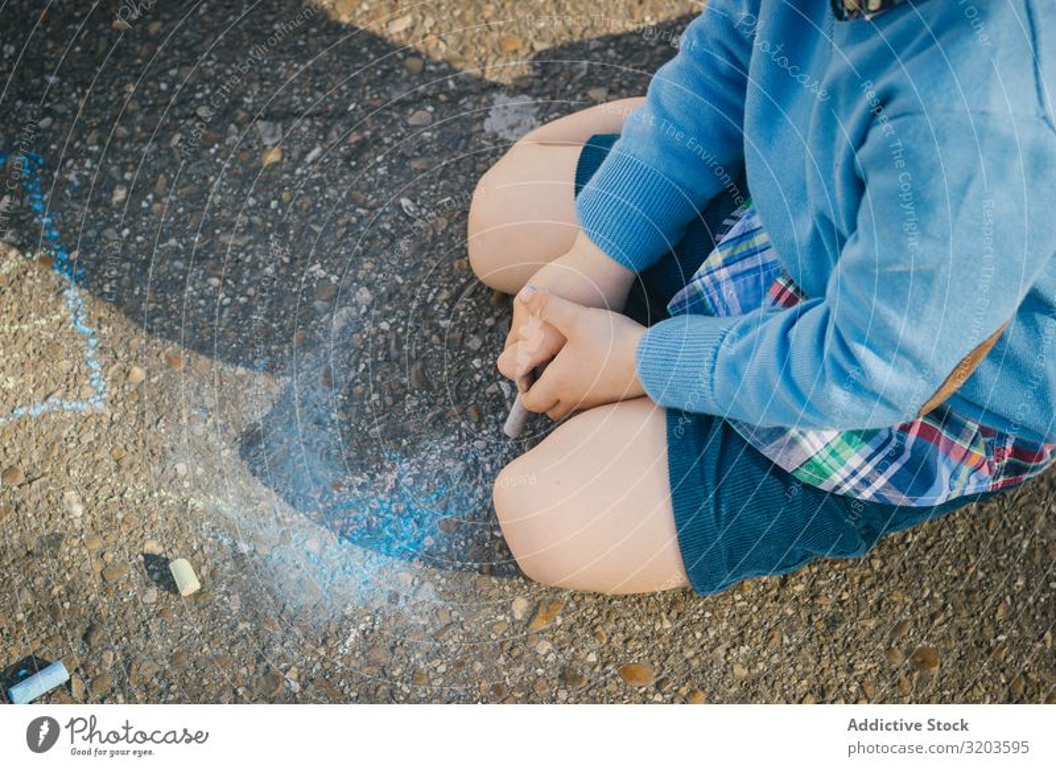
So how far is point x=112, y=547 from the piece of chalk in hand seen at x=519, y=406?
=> I'd say 244 millimetres.
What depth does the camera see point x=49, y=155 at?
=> 875 millimetres.
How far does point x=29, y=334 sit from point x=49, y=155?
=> Around 116 millimetres.
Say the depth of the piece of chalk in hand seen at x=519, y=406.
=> I'd say 803 millimetres.
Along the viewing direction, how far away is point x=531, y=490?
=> About 758 millimetres from the camera.
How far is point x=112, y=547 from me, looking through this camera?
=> It's roughly 810 millimetres from the lens.
